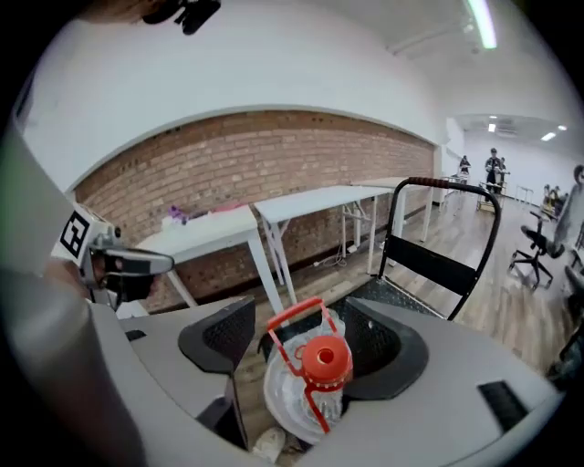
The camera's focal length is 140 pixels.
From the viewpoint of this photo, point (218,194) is 35.6in away.
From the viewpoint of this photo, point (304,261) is 54.7in away.
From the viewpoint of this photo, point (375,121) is 45.8in away.
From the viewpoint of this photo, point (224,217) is 27.1in away.
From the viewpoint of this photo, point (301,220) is 48.8in away.
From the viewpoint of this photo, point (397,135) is 56.6in away.
